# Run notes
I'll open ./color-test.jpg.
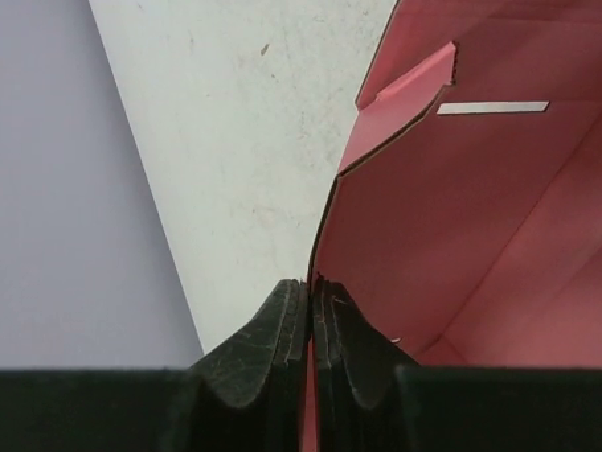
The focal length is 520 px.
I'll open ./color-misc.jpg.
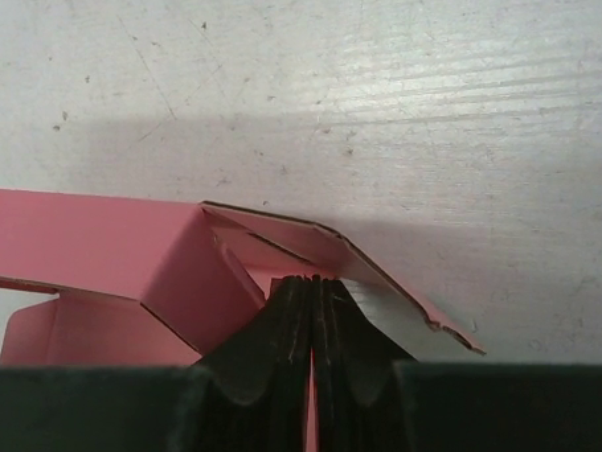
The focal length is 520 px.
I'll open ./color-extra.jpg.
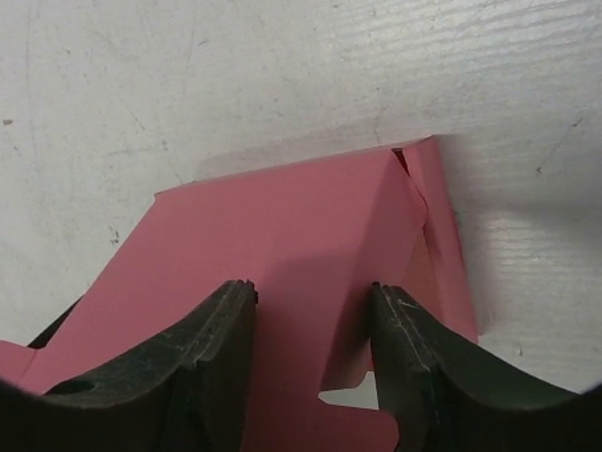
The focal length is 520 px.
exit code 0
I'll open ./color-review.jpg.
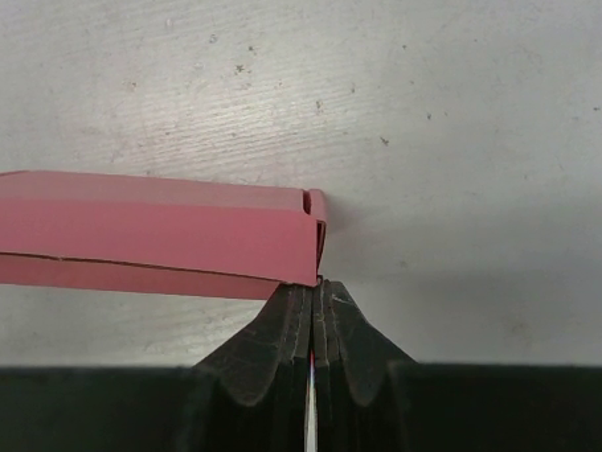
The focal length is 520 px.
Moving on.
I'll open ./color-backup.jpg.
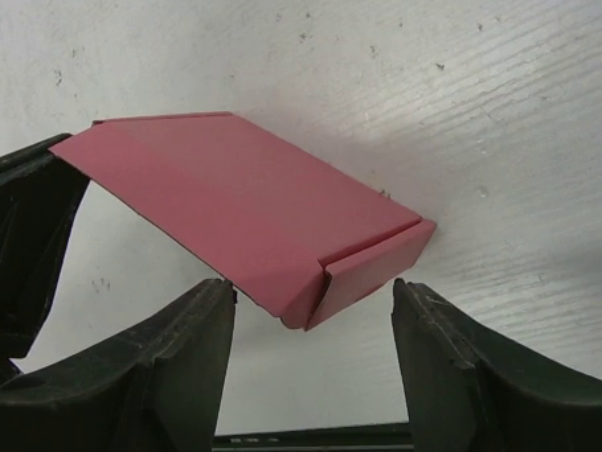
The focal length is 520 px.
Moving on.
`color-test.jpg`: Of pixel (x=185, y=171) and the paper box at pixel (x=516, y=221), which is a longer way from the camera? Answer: pixel (x=185, y=171)
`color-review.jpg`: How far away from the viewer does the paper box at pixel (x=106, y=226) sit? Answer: 14.8 centimetres
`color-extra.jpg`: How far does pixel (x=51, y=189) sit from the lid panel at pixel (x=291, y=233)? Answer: 23.4 centimetres
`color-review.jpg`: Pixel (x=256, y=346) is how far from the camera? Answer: 9.2 centimetres
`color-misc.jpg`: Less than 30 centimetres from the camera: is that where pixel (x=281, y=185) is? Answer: yep
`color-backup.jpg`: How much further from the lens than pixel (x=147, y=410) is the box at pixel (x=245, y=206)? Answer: 9.9 centimetres
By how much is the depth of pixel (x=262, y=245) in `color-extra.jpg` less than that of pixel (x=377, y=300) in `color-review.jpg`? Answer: 5.9 centimetres
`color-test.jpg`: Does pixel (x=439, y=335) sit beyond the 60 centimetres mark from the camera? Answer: nope
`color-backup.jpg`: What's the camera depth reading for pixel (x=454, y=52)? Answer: 20.3 centimetres
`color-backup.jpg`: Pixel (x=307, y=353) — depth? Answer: 27.6 centimetres
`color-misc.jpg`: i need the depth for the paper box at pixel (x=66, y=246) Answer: 9.8 centimetres
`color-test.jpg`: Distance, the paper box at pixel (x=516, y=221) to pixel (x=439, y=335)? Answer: 7.2 centimetres
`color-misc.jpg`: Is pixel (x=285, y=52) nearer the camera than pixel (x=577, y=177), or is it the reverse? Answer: pixel (x=577, y=177)
